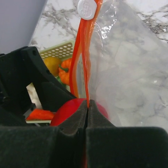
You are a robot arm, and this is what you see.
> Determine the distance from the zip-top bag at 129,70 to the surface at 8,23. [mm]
485 millimeters
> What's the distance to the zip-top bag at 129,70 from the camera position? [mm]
359 millimeters
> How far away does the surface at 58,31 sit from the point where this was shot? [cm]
50.6 centimeters
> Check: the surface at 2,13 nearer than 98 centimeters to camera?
yes
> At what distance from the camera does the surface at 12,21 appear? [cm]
54.8 centimeters
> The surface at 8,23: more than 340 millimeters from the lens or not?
yes
